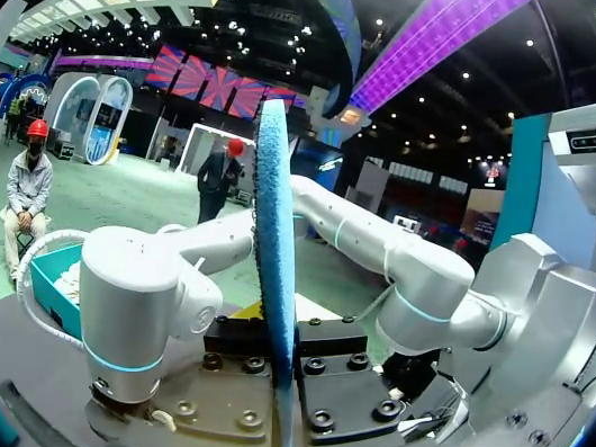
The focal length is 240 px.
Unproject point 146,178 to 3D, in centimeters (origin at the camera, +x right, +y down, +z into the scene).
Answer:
(-403.2, -113.9, 534.7)

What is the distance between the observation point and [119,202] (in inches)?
136.42

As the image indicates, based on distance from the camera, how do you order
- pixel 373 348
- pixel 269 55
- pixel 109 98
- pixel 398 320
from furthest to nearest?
pixel 269 55
pixel 109 98
pixel 373 348
pixel 398 320

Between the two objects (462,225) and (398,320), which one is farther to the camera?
(462,225)

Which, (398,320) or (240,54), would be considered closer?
(398,320)

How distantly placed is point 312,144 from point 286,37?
3.02 metres

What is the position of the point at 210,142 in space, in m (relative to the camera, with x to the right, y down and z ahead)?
(-2.654, -2.431, 6.599)

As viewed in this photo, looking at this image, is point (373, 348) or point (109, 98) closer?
point (373, 348)

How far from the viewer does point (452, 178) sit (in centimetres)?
518.0

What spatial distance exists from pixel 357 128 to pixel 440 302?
664.4cm

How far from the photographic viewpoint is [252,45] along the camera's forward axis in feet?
16.62

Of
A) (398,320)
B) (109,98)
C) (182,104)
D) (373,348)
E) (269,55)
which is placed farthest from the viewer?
(182,104)

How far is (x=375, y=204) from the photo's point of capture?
20.155 ft

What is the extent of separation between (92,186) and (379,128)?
726.0cm

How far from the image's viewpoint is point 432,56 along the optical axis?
9.233 feet

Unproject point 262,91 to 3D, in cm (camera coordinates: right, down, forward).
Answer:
(-108.0, -397.4, 638.9)

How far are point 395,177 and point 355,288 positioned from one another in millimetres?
3558

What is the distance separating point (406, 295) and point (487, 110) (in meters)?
6.02

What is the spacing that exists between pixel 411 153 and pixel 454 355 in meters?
6.53

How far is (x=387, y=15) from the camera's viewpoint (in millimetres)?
2886

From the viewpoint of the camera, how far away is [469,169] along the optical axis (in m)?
4.98

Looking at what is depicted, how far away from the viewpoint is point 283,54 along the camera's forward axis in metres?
5.16

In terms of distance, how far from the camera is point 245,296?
103.07 inches
